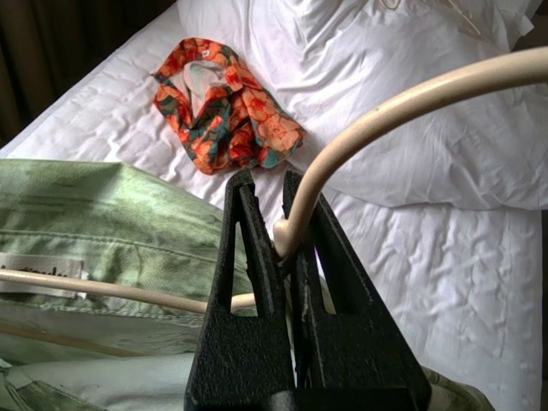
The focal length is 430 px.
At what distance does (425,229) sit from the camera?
0.972 meters

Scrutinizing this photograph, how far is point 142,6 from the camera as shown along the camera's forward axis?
6.495 feet

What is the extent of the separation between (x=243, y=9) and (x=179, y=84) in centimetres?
24.6

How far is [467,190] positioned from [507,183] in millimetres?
84

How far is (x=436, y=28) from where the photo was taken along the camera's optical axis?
0.899 metres

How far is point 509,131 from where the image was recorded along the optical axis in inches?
36.42

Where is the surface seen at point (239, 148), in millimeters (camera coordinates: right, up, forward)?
(-76, 123, 916)

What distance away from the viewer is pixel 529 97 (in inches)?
37.75

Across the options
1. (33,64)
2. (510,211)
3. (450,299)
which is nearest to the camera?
(450,299)

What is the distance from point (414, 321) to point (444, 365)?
8.8cm

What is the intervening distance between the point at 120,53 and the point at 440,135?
2.742ft

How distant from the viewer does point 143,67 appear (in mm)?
1097

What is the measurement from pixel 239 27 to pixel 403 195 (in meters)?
0.568

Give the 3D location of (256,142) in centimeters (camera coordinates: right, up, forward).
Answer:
(-4.1, 13.6, 92.1)

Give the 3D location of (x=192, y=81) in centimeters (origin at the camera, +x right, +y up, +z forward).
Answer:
(-19.8, 30.0, 101.1)

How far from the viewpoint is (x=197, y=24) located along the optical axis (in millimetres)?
1136

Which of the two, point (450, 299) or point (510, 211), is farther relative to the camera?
point (510, 211)

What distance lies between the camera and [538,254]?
101.6 centimetres

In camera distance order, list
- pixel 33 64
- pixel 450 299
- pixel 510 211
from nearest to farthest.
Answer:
pixel 450 299
pixel 510 211
pixel 33 64

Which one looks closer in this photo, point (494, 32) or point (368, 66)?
point (368, 66)

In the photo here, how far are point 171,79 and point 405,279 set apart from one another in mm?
722

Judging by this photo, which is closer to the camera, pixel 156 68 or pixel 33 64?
pixel 156 68

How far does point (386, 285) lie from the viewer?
0.866 meters
